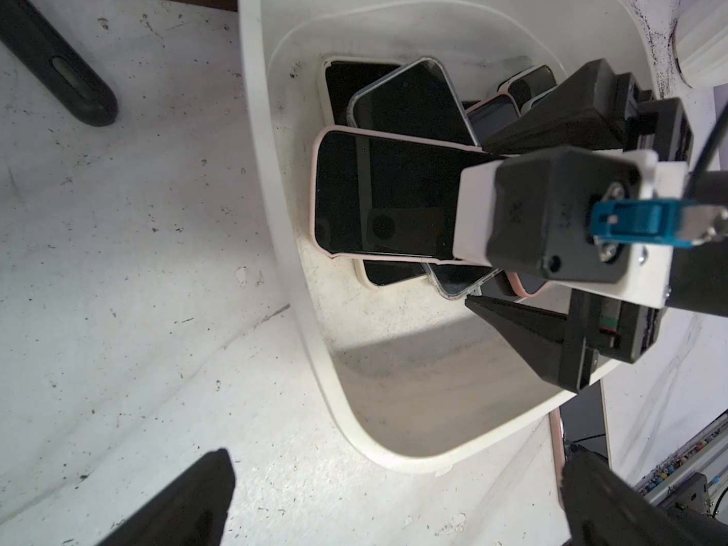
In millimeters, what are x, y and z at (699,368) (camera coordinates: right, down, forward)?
(510, 136, 463)

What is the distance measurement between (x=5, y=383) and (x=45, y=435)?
29 mm

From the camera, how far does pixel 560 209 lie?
9.0 centimetres

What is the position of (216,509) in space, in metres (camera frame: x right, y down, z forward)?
(-0.036, 0.055, 0.090)

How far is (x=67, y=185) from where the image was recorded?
0.633 ft

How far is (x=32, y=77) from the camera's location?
190 millimetres

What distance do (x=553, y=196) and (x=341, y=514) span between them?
0.240 m

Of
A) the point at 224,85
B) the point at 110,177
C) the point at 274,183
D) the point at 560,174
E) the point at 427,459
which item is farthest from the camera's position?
the point at 224,85

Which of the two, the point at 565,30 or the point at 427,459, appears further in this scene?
the point at 565,30

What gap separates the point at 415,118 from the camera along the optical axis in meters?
0.247

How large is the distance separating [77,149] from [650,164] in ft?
0.834

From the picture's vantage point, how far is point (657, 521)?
6.4cm

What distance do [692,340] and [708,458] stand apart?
0.174 m

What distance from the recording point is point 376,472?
25.0cm

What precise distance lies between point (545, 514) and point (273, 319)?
319 mm

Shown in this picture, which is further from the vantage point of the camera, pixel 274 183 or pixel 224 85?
pixel 224 85

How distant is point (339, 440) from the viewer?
0.240 m

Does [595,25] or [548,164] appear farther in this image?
[595,25]

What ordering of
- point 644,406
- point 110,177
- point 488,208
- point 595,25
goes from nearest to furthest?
1. point 488,208
2. point 110,177
3. point 595,25
4. point 644,406

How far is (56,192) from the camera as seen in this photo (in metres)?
0.191

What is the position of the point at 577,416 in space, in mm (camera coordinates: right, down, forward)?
(220, 138, 329)

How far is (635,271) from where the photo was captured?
0.326 feet

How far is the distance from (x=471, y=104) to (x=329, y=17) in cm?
12.6
